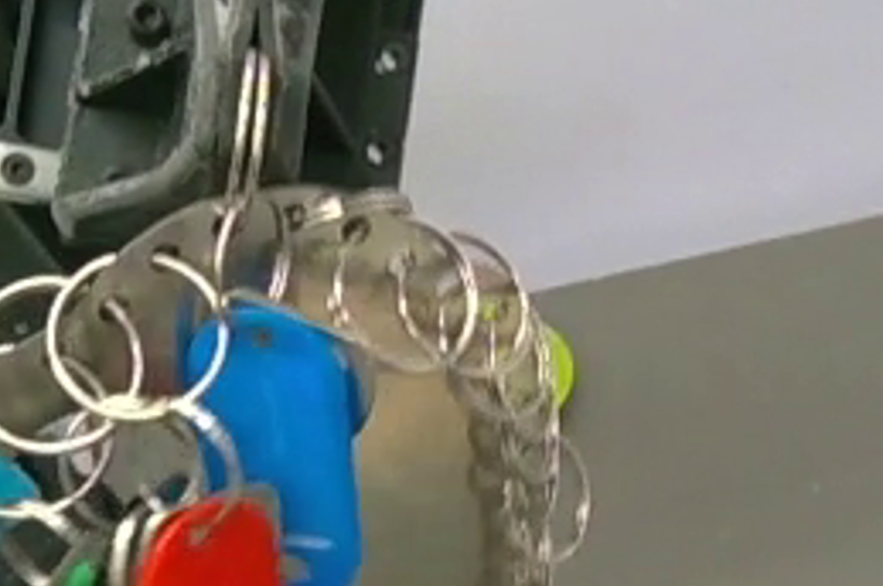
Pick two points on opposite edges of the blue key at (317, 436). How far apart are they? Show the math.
Physical size ≈ 1.8 cm
Opposite edges: (242, 473), (365, 414)
Apparent size = sqrt((365 - 242)^2 + (473 - 414)^2) = 136 px
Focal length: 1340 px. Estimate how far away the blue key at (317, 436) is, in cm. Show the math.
Depth = focal length * physical size / apparent size = 1340 * 1.8 / 136 = 17.7 cm
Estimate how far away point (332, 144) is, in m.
0.237
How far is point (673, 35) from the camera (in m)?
0.875
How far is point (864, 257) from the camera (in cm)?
92.1
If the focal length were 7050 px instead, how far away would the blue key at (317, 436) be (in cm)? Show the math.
Depth = focal length * physical size / apparent size = 7050 * 1.8 / 136 = 93.3 cm
